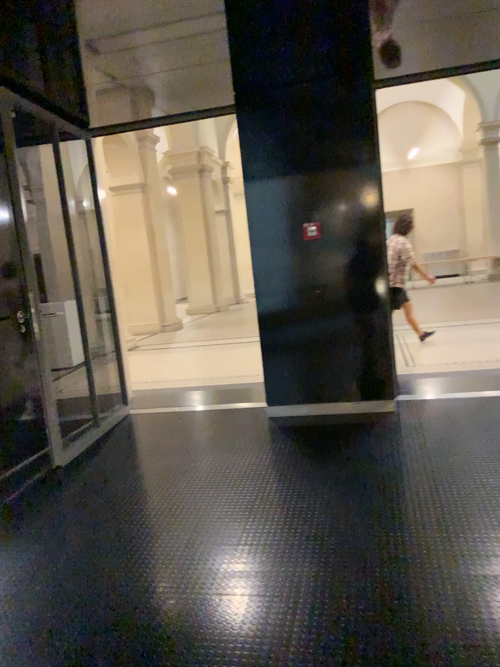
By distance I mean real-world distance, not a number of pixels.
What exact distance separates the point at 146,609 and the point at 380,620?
37.8 inches

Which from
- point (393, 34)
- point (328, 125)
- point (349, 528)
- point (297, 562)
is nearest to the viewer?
point (297, 562)

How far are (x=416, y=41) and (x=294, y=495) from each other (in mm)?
2799

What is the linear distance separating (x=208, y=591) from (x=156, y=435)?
2039mm

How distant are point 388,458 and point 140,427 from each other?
2038 mm

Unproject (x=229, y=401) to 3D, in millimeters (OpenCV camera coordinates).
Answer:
(-196, 626, 4977)

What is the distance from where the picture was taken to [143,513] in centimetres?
316

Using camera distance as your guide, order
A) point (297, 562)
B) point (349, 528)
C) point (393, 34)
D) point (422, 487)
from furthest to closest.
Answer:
1. point (393, 34)
2. point (422, 487)
3. point (349, 528)
4. point (297, 562)

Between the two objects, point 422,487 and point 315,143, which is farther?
point 315,143

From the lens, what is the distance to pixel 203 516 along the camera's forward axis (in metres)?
3.04

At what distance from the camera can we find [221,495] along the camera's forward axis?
3254 mm

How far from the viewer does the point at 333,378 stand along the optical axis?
14.4 ft

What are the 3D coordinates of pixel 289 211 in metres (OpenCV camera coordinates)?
(0.29, -0.93, 4.27)

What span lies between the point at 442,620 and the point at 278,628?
2.00 ft

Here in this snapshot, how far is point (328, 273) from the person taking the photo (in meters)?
4.30

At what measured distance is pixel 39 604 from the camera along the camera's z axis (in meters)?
2.46

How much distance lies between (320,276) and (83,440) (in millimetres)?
2197

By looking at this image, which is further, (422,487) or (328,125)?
(328,125)

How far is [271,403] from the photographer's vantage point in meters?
4.56

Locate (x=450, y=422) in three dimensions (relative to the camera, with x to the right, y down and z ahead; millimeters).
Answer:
(1420, 644, 3943)

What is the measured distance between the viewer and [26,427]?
3912 mm

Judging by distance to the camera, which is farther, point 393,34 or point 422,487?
point 393,34

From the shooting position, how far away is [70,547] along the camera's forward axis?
115 inches
